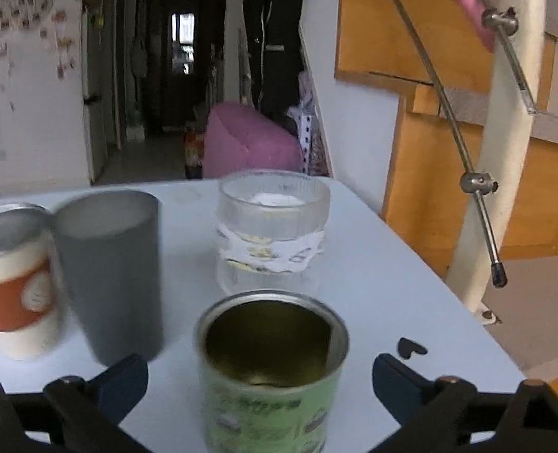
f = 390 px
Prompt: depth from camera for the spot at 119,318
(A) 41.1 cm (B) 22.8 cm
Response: B

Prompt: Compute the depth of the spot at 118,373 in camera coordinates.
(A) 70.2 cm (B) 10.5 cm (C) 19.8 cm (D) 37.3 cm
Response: B

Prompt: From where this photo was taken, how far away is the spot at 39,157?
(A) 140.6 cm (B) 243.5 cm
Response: B

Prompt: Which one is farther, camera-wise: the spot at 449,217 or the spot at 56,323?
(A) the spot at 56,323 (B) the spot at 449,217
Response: B

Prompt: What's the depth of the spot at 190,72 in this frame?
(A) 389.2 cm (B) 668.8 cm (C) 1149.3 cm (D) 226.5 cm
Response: A

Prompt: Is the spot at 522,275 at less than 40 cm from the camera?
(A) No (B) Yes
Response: A

